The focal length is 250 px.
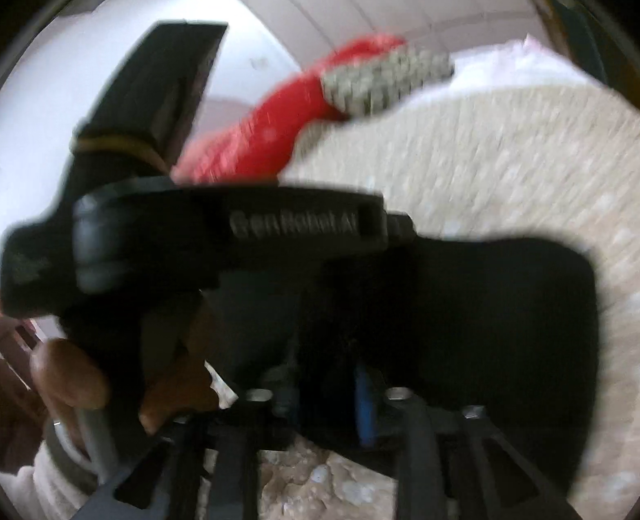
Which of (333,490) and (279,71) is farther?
(279,71)

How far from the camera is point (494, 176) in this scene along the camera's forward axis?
0.629 feet

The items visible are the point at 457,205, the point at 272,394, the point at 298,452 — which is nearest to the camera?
the point at 272,394

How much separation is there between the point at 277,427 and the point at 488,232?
183 millimetres

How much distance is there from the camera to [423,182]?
251mm

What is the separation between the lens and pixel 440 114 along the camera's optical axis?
1.166ft

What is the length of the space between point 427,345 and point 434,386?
0.92 inches

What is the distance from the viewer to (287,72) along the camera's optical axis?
1854 millimetres

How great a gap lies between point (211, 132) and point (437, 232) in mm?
1720

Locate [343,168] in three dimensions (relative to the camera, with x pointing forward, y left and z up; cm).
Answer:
(41.0, -3.9, 15.6)

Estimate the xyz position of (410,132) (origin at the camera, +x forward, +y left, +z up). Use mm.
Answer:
(352, -144, 210)

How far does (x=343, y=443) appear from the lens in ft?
0.374

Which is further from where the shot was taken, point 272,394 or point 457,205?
point 457,205

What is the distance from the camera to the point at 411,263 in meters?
0.166

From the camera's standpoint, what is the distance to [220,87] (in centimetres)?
144.1

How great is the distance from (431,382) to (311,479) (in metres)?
0.092

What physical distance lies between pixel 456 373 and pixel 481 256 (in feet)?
0.250

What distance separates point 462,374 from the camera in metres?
0.104

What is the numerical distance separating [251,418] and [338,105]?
0.704 m

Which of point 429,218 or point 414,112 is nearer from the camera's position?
point 429,218

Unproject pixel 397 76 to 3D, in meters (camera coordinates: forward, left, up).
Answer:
(0.540, -0.211, 0.520)

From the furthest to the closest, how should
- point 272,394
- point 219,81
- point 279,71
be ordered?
point 279,71, point 219,81, point 272,394

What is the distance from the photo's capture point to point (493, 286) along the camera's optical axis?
0.405 ft
